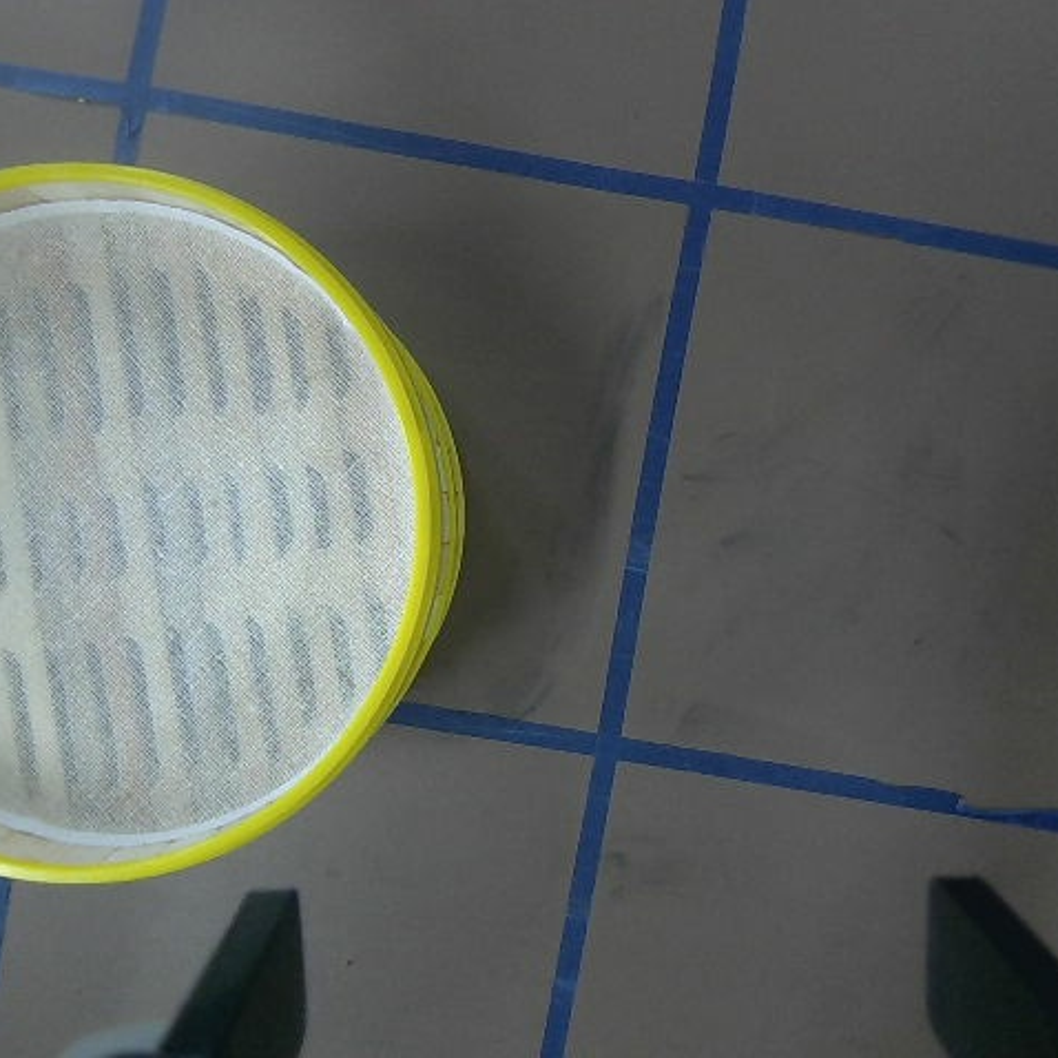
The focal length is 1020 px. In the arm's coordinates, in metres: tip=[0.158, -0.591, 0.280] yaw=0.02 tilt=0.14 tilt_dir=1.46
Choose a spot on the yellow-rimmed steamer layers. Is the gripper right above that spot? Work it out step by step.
Yellow-rimmed steamer layers: pixel (107, 530)
Spot straight below the gripper: (550, 691)
Offset right in the image ≈ -0.151 m
Offset up in the image ≈ 0.068 m
Image right, in the arm's axes = (cos(yaw), sin(yaw)) = (cos(0.02), sin(0.02)) = (1.000, 0.020)
Image up, in the arm's axes = (-sin(yaw), cos(yaw)) = (-0.020, 1.000)
Move = offset right × image right + offset up × image up = -0.151 × (1.000, 0.020) + 0.068 × (-0.020, 1.000) = (-0.152, 0.065) m
New position = tip + move = (0.158, -0.591) + (-0.152, 0.065) = (0.006, -0.526) m
Length of the move = √((-0.152)² + 0.065²) = 0.165 m
Lined up (within 0.02 m)? 0.165 ≥ 0.02, so no
